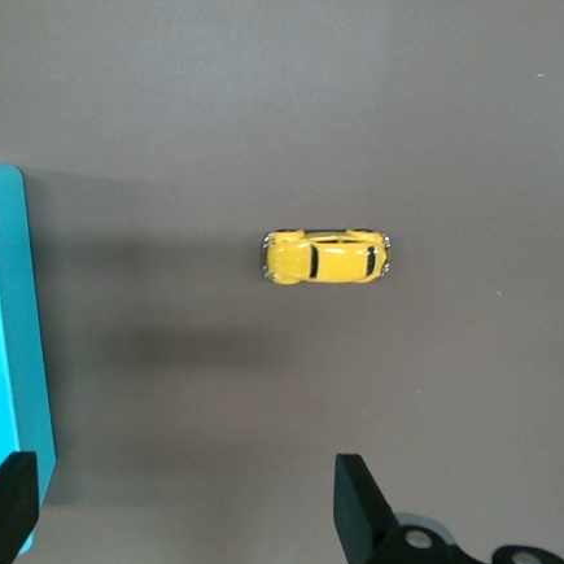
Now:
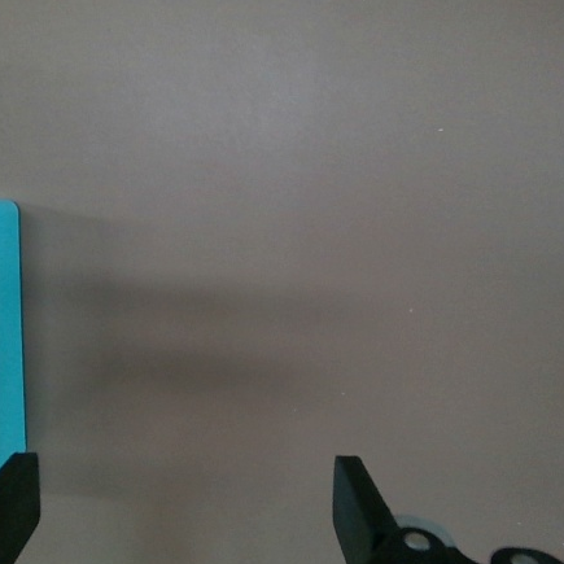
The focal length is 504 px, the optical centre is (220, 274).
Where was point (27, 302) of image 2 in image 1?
[44, 289]
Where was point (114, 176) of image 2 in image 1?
[140, 127]
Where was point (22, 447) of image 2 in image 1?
[53, 457]
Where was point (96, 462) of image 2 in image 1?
[139, 464]
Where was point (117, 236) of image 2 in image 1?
[147, 202]
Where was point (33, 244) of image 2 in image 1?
[44, 218]
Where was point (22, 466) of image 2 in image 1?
on the gripper
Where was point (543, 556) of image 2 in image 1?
on the gripper
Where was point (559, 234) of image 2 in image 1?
out of view
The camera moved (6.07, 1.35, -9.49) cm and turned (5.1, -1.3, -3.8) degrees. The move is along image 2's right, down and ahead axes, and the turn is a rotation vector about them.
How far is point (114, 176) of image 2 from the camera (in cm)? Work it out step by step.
Match in image 1: (140, 127)
Lens distortion: small
Without the rotation = (140, 127) rotated by (-5.1, 1.3, 3.8) degrees = (161, 170)
Shift in x = 161 - 114 = 47 px
Pixels from centre = 161 - 220 = -59 px
Depth = (focal length * move right - pixels from centre * move ahead) / shift = (504 * 6.07 - (-59) * (-9.49)) / 47 = (3059.28 - 559.91) / 47 = 2499.37 / 47 = 53.2 cm
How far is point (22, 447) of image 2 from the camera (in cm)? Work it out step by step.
Match in image 1: (53, 457)
Lens distortion: small
Without the rotation = (53, 457) rotated by (-5.1, 1.3, 3.8) degrees = (46, 496)
Shift in y = 496 - 447 = 49 px
Pixels from centre = 496 - 274 = 222 px
Depth = (focal length * move down - pixels from centre * move ahead) / shift = (504 * 1.35 - 222 * (-9.49)) / 49 = (680.4 - (-2106.78)) / 49 = 2787.18 / 49 = 56.9 cm
